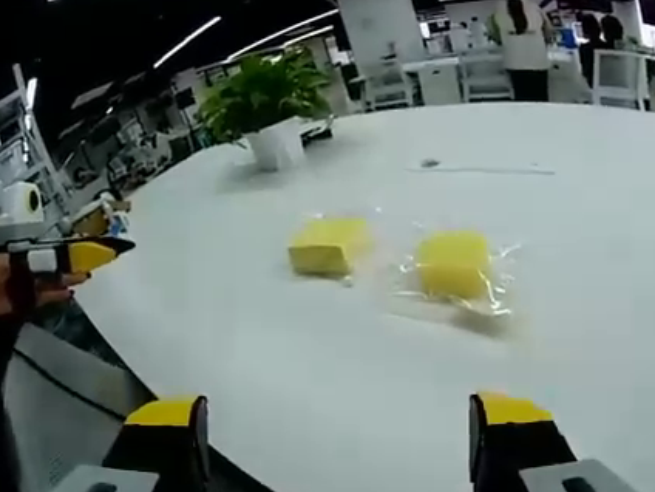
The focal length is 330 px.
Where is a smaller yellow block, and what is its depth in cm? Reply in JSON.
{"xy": [326, 246], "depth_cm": 40.2}
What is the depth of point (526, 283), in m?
0.303
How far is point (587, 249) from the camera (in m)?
0.305
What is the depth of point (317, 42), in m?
4.778
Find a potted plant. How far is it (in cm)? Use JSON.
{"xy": [261, 102], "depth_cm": 74.3}
